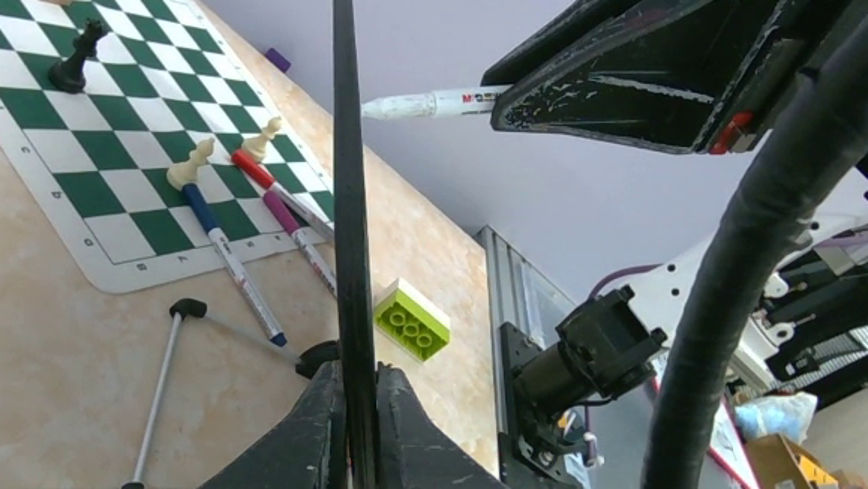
### How far should I advance the hand so its fingertips are level with the marker at <444, 104>? Use centimeters. Round it.
About 13cm, forward only.

### For alignment with the marker at <444, 104>, what lateral step should the arm take? Use centimeters. Round it.
Should be 3cm to the right.

